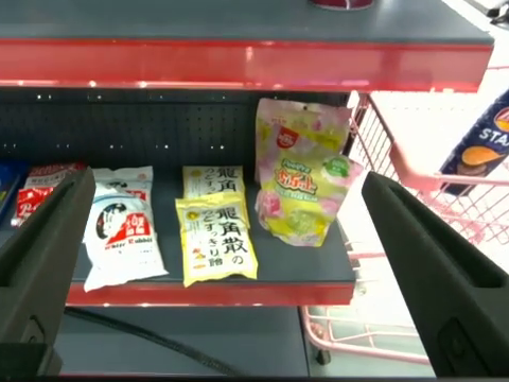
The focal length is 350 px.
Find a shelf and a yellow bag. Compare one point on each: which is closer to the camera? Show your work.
Shelf: pixel (183, 64), depth ≈ 30.1 cm
Yellow bag: pixel (216, 239), depth ≈ 62.2 cm
Comparison: 30.1 < 62.2
Answer: shelf
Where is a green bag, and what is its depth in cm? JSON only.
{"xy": [301, 174], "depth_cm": 56.3}
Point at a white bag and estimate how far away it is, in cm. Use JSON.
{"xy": [121, 229], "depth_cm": 60.6}
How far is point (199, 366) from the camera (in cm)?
86.3
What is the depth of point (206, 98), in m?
0.656
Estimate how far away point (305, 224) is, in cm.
60.9
